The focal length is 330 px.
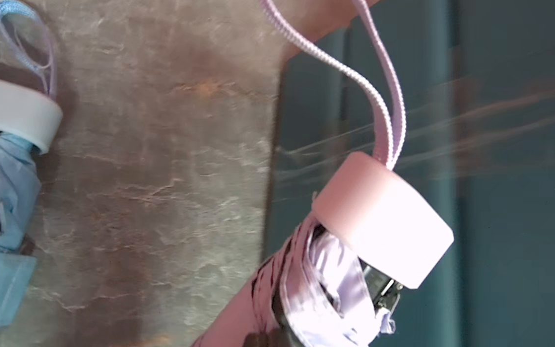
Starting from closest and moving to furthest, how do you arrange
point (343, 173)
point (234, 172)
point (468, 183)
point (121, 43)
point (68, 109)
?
point (343, 173) → point (468, 183) → point (68, 109) → point (121, 43) → point (234, 172)

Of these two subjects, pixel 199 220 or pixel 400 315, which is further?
pixel 199 220

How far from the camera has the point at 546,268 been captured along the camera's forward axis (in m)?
0.13

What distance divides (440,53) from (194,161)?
0.561 ft

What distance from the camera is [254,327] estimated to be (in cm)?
9.7

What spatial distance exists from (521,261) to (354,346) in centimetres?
7.7

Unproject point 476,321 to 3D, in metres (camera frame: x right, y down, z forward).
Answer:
(0.080, 0.056, 0.140)

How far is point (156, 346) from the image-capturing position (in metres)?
0.21

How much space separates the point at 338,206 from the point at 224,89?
199 millimetres

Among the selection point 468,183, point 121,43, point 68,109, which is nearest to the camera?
point 468,183

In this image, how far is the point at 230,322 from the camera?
102 mm

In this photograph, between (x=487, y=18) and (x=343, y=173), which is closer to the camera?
(x=343, y=173)

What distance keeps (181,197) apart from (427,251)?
7.03 inches

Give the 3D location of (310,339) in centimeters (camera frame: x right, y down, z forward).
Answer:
(0.9, 4.4, 9.8)

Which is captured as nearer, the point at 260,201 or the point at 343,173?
the point at 343,173

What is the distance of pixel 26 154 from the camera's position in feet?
0.51

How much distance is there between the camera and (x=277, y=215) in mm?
261

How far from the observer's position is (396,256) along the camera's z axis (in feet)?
0.30

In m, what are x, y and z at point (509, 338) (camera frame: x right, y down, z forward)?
(0.087, 0.058, 0.129)

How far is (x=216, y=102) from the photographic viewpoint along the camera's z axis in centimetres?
26.1

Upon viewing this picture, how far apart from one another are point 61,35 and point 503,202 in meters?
0.25

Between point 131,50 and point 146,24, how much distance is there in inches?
0.91

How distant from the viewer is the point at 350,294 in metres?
0.10
